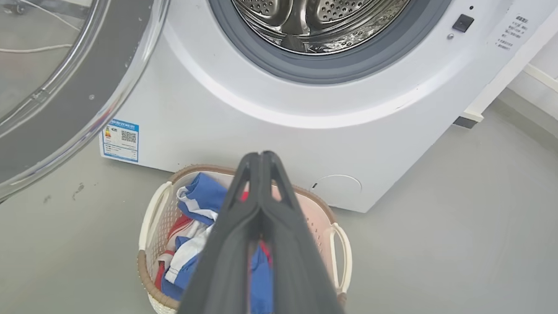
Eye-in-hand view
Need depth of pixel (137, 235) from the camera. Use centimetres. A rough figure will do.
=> approximately 56 cm
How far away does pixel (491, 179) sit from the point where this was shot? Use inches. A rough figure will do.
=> approximately 43 in
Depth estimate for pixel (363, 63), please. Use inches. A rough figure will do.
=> approximately 19 in
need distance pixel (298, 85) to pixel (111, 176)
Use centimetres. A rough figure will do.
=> approximately 43 cm
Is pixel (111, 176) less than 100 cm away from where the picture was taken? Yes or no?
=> yes
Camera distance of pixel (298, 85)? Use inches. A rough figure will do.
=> approximately 20 in
